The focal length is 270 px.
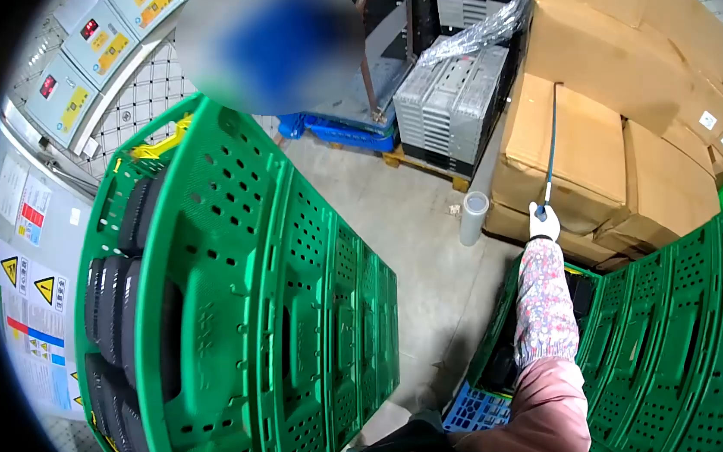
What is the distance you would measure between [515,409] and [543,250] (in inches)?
13.46

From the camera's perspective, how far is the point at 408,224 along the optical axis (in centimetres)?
156.2

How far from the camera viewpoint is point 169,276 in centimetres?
21.4

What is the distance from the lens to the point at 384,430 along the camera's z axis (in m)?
1.059

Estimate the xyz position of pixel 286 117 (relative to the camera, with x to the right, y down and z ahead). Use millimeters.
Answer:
(-643, -891, 2025)

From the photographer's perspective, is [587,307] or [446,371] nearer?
[587,307]

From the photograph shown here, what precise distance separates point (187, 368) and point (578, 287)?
4.277 ft

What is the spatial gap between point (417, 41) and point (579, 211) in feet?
3.599

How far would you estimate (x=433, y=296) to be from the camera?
1360 mm

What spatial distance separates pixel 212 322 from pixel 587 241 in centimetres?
124.1

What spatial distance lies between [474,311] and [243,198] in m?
1.325

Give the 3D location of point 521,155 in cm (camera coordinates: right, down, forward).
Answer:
(46.3, -20.6, 65.3)

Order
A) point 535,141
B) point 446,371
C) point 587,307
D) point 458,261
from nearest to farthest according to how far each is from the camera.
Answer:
point 535,141 → point 587,307 → point 446,371 → point 458,261

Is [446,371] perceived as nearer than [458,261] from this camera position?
Yes

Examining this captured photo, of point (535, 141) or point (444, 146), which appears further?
point (444, 146)

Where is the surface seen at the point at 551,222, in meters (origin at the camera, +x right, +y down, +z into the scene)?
(0.434, -0.007, 0.499)

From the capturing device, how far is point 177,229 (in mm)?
225

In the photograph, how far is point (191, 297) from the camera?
0.231 metres

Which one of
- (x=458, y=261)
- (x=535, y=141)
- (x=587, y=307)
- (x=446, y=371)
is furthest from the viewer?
(x=458, y=261)

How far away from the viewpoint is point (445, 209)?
151.5cm

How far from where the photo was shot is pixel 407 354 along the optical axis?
1.257 metres

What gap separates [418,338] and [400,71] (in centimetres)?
140.7

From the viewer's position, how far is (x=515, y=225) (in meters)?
0.905
